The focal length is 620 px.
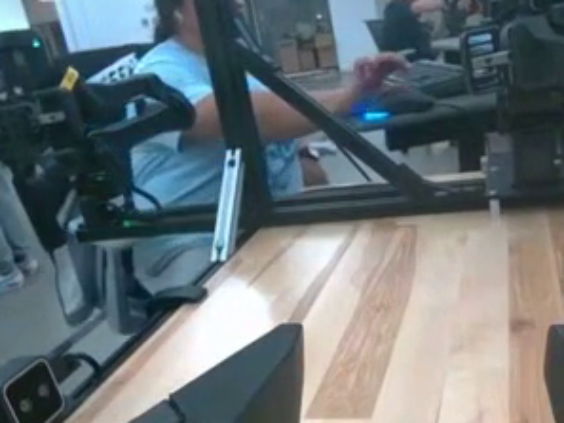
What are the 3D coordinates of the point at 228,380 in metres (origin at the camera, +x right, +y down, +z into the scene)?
(-0.007, 0.022, 0.082)

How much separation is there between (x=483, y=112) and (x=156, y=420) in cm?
96.8

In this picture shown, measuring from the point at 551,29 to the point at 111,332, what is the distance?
1.573ft

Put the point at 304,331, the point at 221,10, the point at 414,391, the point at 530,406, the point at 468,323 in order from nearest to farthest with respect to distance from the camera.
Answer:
the point at 530,406 < the point at 414,391 < the point at 468,323 < the point at 304,331 < the point at 221,10

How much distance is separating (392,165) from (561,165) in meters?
0.201

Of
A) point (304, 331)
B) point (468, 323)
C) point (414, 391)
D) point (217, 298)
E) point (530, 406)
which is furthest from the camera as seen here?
point (217, 298)

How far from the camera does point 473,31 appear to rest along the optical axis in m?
0.532

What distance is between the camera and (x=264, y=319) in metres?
0.560

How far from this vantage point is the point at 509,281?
525mm

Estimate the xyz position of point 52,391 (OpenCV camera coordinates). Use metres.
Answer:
(-0.161, 0.129, 0.461)

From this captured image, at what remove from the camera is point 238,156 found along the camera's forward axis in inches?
31.06

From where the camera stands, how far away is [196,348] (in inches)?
21.09

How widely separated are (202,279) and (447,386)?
0.344 m

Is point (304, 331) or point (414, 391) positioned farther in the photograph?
point (304, 331)

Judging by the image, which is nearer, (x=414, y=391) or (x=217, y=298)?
(x=414, y=391)

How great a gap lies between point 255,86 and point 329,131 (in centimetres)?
11.7

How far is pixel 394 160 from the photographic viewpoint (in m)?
0.760

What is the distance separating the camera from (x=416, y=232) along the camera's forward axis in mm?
685

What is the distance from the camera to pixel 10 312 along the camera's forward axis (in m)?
2.890

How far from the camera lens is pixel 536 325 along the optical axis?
1.470ft

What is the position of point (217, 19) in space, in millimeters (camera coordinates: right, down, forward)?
(-71, -222, 746)

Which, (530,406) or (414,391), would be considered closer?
(530,406)

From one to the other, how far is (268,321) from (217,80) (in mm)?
344
